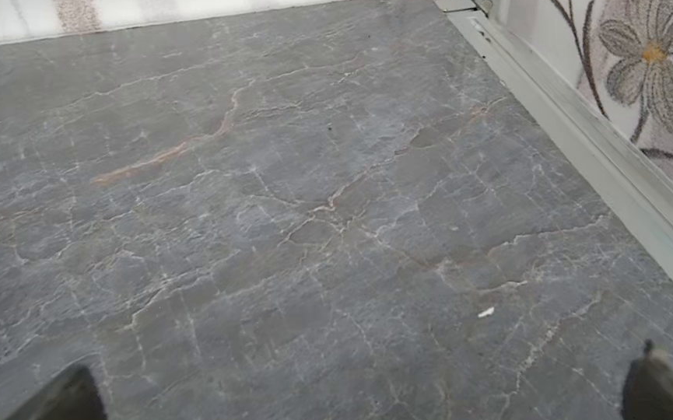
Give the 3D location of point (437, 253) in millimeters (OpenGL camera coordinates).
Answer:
(51, -18, -267)

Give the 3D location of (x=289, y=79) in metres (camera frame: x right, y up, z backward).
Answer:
(-0.032, 0.089, -0.370)

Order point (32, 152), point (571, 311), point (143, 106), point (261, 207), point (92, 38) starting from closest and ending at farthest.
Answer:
point (571, 311), point (261, 207), point (32, 152), point (143, 106), point (92, 38)

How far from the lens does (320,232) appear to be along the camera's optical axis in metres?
0.278

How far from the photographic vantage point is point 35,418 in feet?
0.289

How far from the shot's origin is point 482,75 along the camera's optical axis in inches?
14.51

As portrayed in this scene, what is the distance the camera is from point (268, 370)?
0.232 metres

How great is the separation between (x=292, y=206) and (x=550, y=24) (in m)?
0.300

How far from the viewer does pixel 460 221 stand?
28.0cm

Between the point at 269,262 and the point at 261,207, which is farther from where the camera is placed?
the point at 261,207

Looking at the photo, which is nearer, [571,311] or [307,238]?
[571,311]

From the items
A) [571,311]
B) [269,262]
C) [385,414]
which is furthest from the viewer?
[269,262]

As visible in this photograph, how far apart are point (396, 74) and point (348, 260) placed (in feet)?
0.521

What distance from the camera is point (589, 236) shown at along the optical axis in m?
0.272

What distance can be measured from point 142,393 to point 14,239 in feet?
0.374

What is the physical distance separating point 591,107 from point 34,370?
39.7 cm

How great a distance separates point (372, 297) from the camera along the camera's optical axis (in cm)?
25.3

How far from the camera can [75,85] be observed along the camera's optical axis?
0.371 meters

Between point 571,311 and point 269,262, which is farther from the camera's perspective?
point 269,262

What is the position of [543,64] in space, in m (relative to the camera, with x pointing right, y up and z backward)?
(0.190, 0.125, -0.457)

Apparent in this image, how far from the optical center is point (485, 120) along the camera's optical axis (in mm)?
335

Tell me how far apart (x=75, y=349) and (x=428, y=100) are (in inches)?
9.32

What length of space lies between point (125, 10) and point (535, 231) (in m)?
0.391
